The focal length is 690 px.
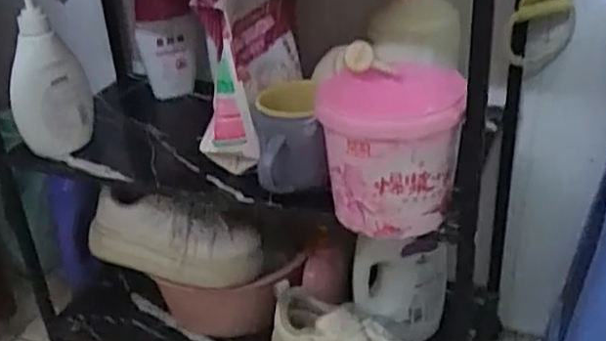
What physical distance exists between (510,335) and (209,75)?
57.4cm

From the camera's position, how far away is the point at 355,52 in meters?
0.707

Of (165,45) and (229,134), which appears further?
(165,45)

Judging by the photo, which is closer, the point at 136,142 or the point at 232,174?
the point at 232,174

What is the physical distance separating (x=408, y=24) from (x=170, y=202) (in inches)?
14.16

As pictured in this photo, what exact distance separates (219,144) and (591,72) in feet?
1.400

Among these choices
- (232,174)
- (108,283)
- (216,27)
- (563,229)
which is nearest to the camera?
(216,27)

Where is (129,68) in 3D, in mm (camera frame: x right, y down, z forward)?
(-259, -152, 1021)

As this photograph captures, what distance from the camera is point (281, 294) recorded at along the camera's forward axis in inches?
35.78

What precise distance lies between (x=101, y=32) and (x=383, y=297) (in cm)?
57.2

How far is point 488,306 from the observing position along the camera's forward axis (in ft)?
3.387

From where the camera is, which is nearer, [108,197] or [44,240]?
[108,197]

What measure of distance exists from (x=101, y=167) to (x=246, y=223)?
0.212 meters

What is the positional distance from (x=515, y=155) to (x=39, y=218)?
75.2 centimetres

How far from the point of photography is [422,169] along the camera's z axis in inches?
24.47

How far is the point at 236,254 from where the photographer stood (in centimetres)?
87.7

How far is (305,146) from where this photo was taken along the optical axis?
704 mm

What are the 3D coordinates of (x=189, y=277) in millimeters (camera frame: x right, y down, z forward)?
(-145, 136, 871)

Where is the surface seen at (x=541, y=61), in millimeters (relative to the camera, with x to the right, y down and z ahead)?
(278, -128, 851)

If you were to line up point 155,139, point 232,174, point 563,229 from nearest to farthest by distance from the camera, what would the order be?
point 232,174
point 155,139
point 563,229

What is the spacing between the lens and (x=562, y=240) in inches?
38.20

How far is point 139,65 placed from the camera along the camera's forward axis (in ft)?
3.250

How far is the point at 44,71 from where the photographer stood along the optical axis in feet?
2.588
